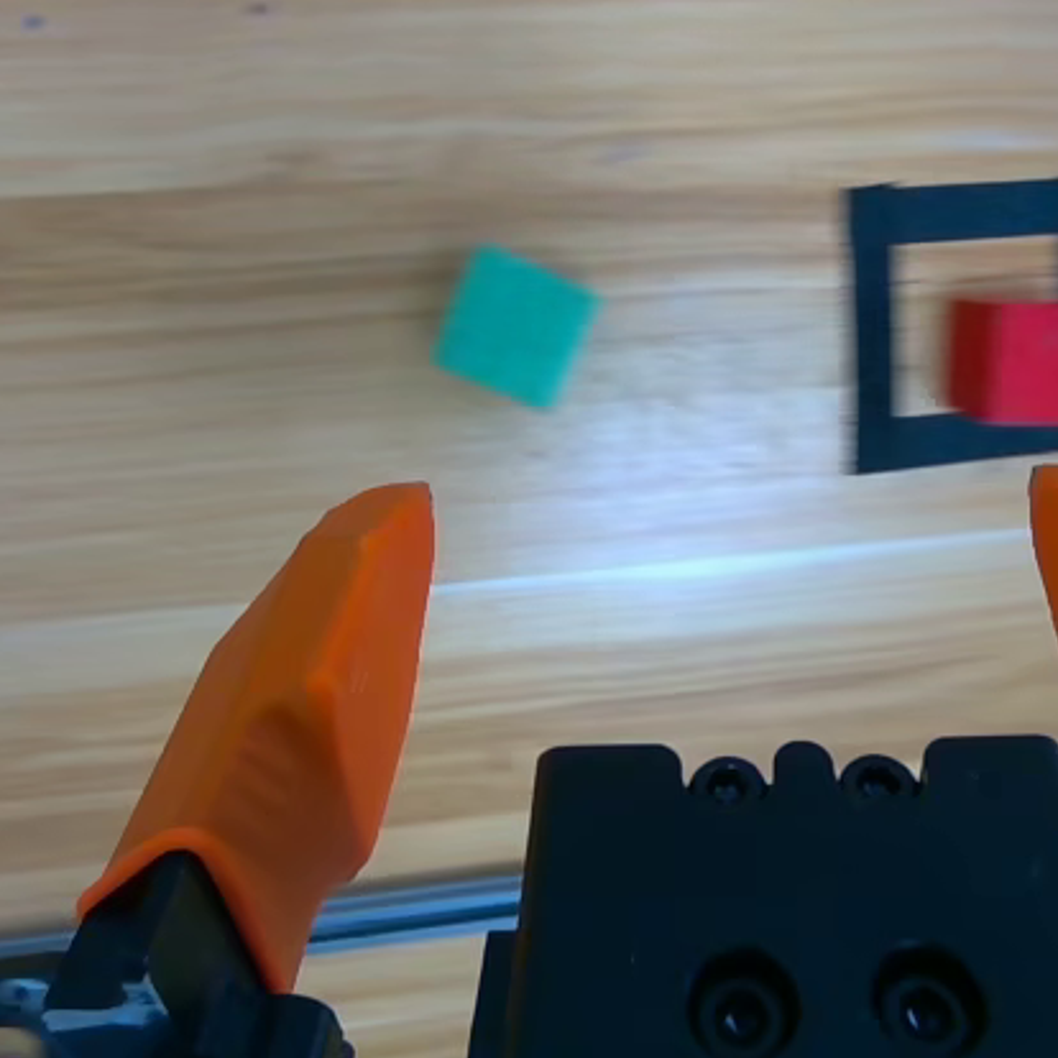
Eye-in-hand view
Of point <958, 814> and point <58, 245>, point <958, 814> is higher.
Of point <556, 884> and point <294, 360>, point <556, 884> is higher.
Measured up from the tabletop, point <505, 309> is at 4.0 cm.
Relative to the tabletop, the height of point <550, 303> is 4.0 cm.
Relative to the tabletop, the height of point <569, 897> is 28.9 cm.
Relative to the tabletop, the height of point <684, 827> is 28.5 cm.
